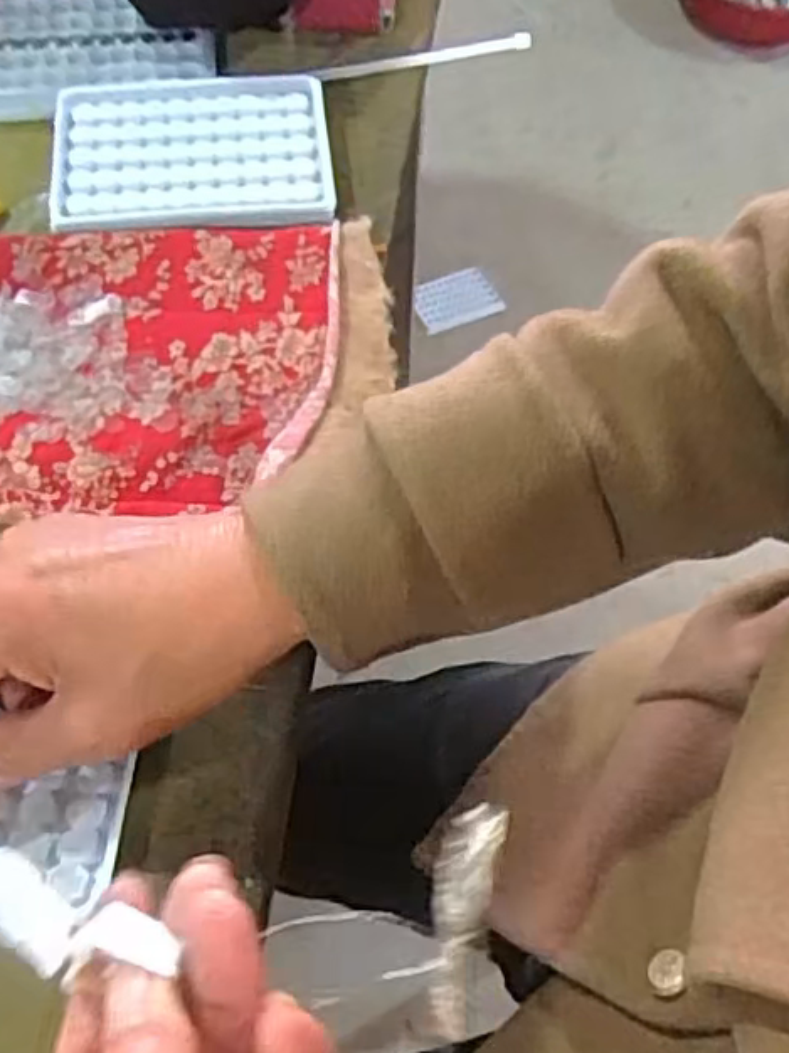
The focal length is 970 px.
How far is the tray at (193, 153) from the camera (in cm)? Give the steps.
Edge pixels: (51, 160), (330, 149)
True size ≈ 13.4 cm
Size in pixels = √((330 - 51)² + (160 - 149)²) = 279 px
Distance from the camera = focal length · true size / size in pixels = 970 · 13.4 / 279 = 46.6 cm
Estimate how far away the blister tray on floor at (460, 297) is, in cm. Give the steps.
Edge pixels: (415, 315), (495, 288)
True size ≈ 12.2 cm
Size in pixels = √((495 - 415)² + (315 - 288)²) = 84 px
Distance from the camera = focal length · true size / size in pixels = 970 · 12.2 / 84 = 140.9 cm
